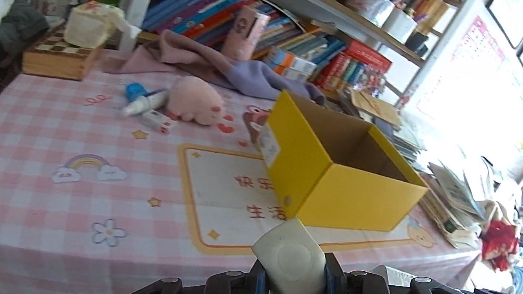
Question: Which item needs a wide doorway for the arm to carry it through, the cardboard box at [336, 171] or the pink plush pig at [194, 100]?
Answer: the cardboard box

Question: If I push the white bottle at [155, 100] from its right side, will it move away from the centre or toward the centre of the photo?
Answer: away from the centre

